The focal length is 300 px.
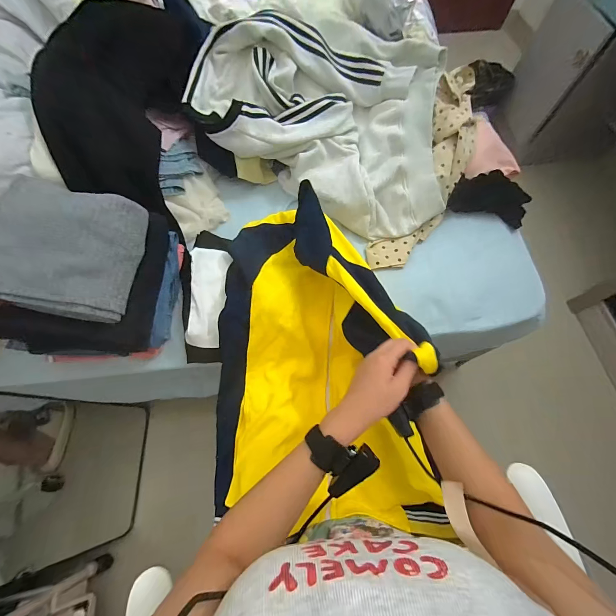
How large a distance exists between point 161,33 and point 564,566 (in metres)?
1.038

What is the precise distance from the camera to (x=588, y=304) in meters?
1.096

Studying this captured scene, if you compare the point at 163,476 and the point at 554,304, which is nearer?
the point at 163,476

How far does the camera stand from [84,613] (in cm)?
82.7

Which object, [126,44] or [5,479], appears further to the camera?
[5,479]

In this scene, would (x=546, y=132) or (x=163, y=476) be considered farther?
(x=546, y=132)

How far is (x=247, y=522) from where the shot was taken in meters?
0.327

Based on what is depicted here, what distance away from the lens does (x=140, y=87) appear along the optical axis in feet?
1.933

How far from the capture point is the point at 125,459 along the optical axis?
1509 millimetres

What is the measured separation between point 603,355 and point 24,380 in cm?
175.6

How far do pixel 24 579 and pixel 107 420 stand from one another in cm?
66.1

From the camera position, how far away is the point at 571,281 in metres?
1.543

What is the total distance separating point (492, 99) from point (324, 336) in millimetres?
1397

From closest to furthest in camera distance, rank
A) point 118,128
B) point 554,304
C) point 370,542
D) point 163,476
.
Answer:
point 370,542
point 118,128
point 163,476
point 554,304

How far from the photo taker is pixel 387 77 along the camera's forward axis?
0.661 meters

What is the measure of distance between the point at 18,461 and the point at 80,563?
76.0 cm

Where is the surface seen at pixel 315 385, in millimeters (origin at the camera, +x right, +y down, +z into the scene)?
(16, 157, 608)

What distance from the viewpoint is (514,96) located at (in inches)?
55.18

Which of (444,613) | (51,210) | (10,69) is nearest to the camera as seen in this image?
(444,613)

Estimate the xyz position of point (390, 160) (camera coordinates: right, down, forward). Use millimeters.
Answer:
(187, -335, 676)

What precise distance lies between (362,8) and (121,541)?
1642 mm

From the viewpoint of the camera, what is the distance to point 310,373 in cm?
60.9

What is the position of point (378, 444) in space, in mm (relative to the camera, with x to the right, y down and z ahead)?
(119, 230, 506)
